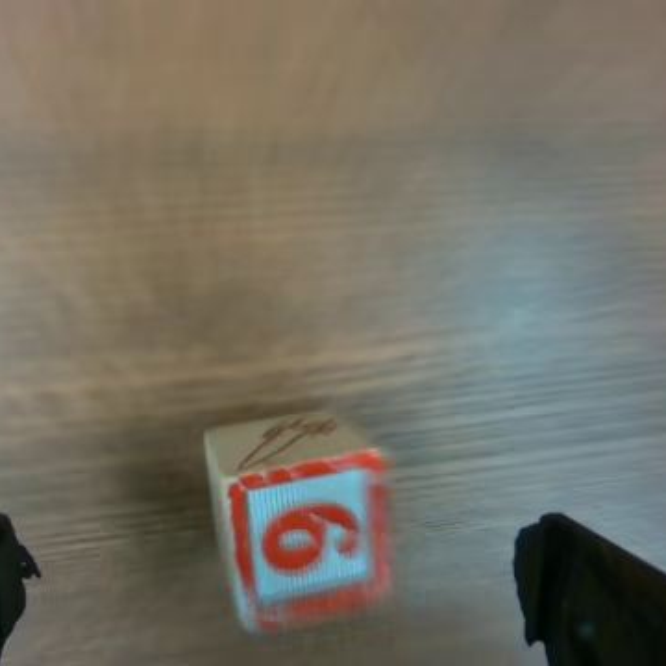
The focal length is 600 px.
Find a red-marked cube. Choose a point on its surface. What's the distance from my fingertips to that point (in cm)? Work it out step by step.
Where the fingertips would meet: at (272, 547), depth ~ 9.5 cm
Red-marked cube: at (296, 468), depth ~ 10.9 cm
Ahead = object depth - fingertip depth = 10.9 - 9.5 = 1.4 cm
Right of the fingertips ~ 0.4 cm
Down from the fingertips ~ -0.9 cm
Straight-line distance = sqrt(ahead**2 + right**2 + down**2) = sqrt(1.4**2 + 0.4**2 + (-0.9)**2) = 1.7 cm
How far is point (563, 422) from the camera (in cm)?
15.7
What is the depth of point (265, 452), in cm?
11.9
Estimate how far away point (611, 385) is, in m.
0.159
